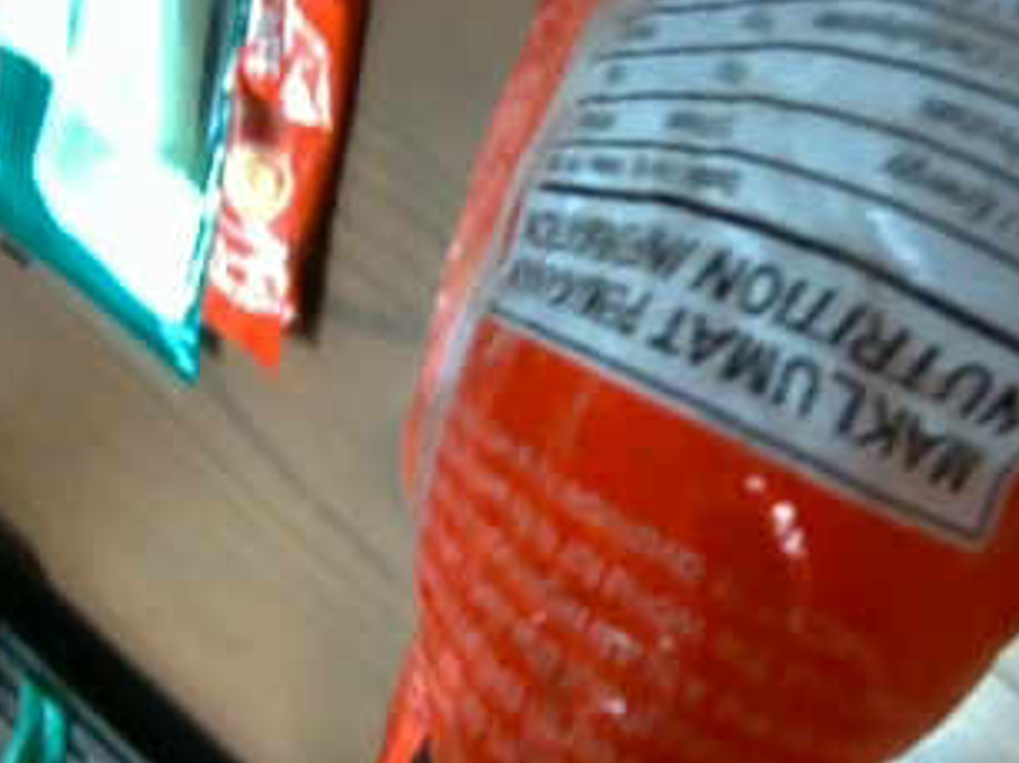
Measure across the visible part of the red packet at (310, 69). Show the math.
Actual size: about 2.6 cm
Opposite edges: (237, 61), (352, 75)
Size in the image = sqrt((352 - 237)^2 + (75 - 61)^2) = 116 px
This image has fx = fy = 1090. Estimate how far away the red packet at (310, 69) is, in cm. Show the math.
Depth = focal length * actual size / size in the image = 1090 * 2.6 / 116 = 24.4 cm
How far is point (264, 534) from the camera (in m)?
0.322
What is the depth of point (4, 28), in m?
0.261
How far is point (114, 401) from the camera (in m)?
0.345
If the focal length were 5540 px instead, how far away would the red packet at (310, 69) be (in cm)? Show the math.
Depth = focal length * actual size / size in the image = 5540 * 2.6 / 116 = 124.2 cm
